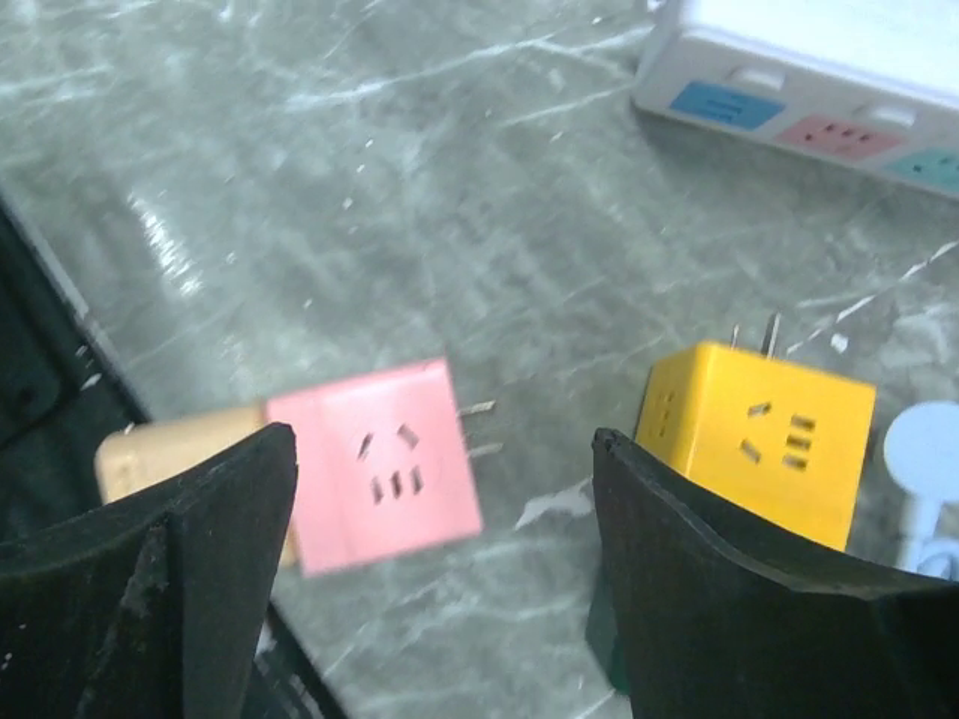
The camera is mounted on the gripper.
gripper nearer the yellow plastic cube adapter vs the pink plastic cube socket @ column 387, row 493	pink plastic cube socket
